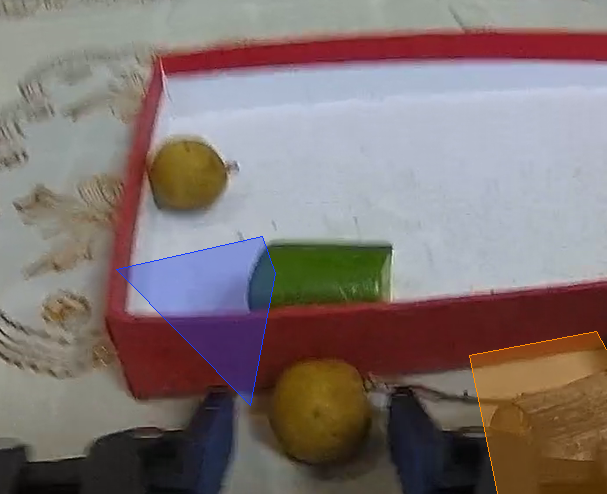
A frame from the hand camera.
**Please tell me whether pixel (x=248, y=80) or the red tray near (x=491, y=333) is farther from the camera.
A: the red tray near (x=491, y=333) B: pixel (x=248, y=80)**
B

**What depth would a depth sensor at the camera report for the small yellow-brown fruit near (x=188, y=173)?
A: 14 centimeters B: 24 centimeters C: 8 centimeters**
B

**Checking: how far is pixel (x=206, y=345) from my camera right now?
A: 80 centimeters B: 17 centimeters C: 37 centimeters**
B

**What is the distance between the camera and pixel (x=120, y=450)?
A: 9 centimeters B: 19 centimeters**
A

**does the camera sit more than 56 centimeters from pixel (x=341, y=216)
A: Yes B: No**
B

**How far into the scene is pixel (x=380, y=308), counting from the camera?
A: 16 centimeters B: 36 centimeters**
A

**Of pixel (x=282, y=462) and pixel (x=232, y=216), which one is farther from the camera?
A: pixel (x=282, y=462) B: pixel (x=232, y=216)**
B

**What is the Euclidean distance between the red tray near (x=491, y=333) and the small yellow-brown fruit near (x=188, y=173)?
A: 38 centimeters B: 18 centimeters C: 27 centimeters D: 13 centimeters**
D

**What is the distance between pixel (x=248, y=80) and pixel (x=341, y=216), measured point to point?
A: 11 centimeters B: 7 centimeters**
A

